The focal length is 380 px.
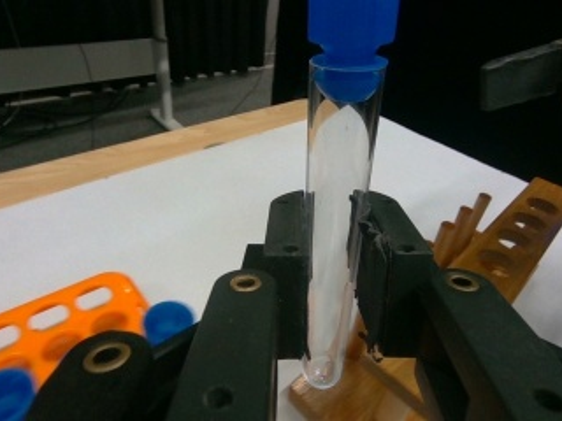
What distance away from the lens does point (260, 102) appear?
224.7 cm

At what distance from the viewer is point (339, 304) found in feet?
0.29

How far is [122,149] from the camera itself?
47.7 cm

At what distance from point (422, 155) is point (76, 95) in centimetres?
205.2

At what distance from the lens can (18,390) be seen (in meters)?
0.17

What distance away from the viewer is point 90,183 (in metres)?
0.38

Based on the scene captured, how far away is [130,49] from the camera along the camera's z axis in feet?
5.33

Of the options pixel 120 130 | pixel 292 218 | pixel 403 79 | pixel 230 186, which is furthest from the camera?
pixel 120 130

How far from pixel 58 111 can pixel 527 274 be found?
215.3 centimetres

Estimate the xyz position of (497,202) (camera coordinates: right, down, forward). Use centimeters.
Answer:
(24.8, -0.9, 42.5)

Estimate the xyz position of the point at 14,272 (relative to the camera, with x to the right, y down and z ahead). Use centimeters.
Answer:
(-19.4, 4.6, 28.4)

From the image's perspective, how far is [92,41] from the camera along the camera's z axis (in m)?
1.86

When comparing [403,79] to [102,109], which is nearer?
[403,79]

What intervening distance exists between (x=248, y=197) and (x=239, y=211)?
0.03 m

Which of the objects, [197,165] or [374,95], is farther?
[197,165]

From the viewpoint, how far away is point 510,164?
86.5cm

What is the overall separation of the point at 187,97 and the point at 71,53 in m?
0.76
